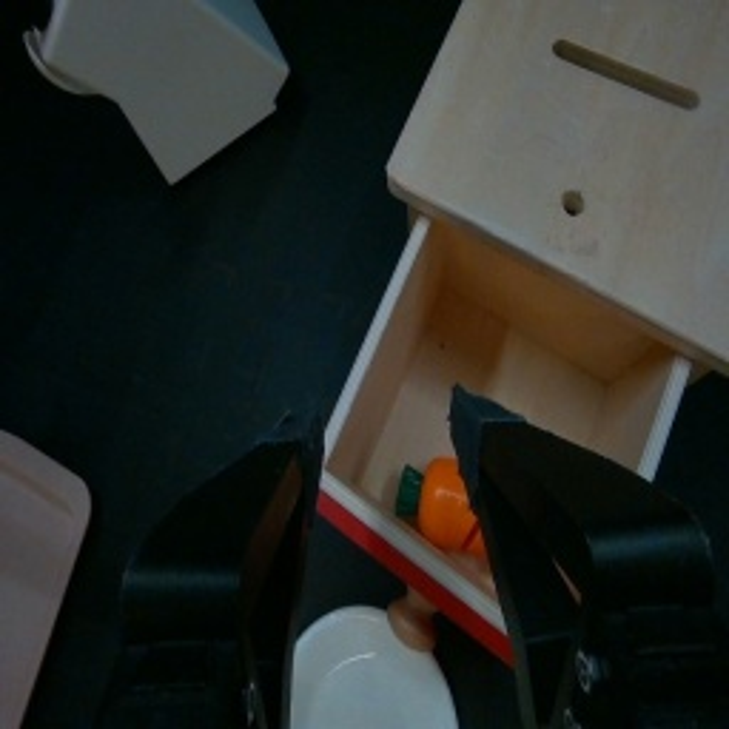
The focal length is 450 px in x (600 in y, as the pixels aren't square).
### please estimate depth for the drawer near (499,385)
11.1 inches

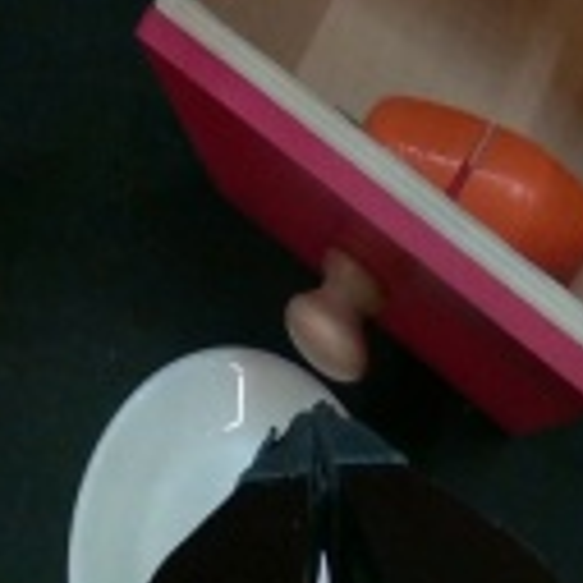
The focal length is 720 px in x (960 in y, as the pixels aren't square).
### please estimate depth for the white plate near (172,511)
9.3 inches

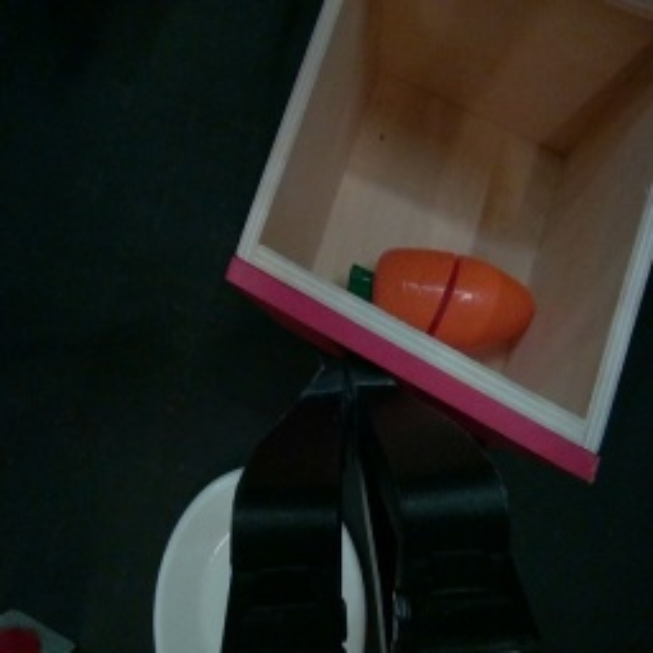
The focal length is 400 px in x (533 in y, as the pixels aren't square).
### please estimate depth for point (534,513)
8.0 inches

